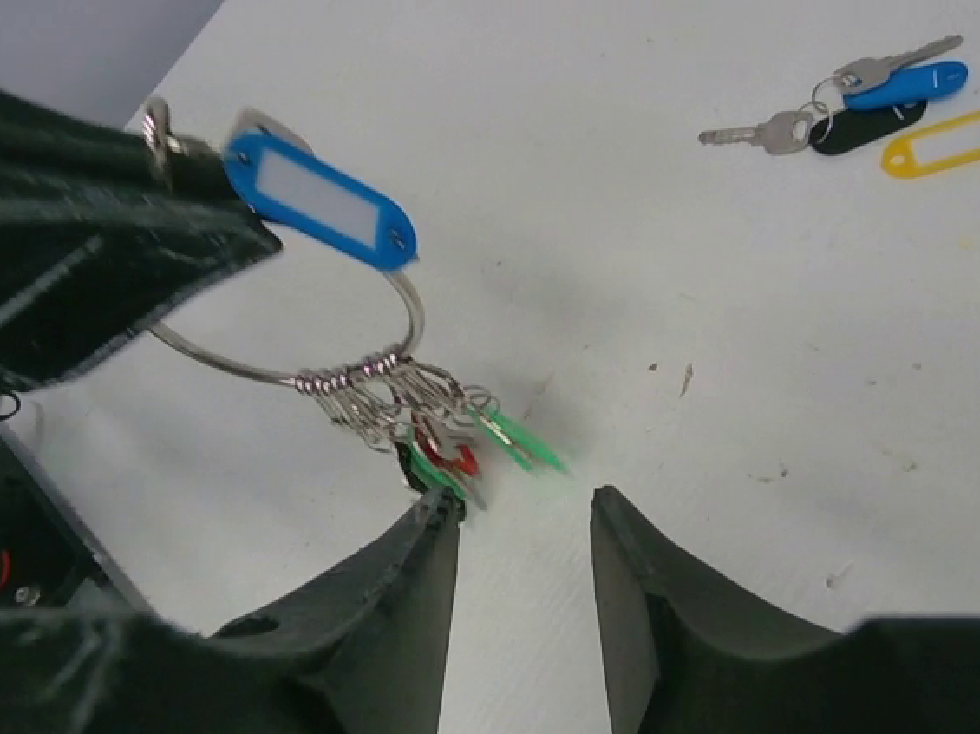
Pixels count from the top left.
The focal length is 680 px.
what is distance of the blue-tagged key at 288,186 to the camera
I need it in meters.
0.151 m or so.
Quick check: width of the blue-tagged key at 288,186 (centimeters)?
Close to 1.6 cm.
